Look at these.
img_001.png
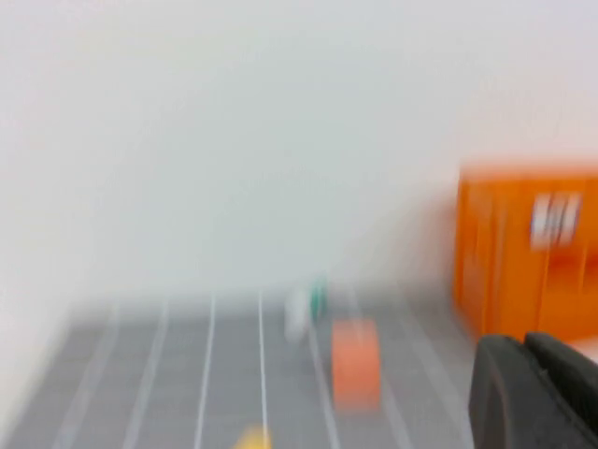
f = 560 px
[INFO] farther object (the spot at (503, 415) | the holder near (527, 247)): The holder near (527, 247)
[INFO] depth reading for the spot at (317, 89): 52.6 centimetres
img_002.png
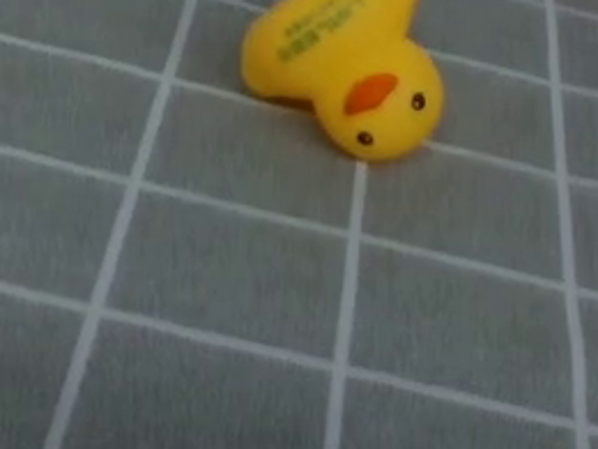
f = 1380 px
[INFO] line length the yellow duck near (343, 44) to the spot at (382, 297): 5.6 centimetres
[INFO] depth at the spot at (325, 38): 29.6 centimetres
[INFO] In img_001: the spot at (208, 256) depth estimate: 57.2 centimetres
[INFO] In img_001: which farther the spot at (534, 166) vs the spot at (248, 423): The spot at (534, 166)
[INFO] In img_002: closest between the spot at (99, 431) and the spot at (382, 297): The spot at (99, 431)
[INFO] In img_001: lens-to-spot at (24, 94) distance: 50.8 centimetres
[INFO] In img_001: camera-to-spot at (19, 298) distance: 56.6 centimetres
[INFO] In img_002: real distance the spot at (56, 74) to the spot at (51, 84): 0.3 centimetres
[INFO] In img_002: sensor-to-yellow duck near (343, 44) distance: 29.6 centimetres
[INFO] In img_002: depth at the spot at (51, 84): 31.0 centimetres
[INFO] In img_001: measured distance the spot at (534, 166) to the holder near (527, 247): 16.9 centimetres
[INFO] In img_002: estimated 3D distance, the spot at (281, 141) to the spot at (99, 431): 9.5 centimetres
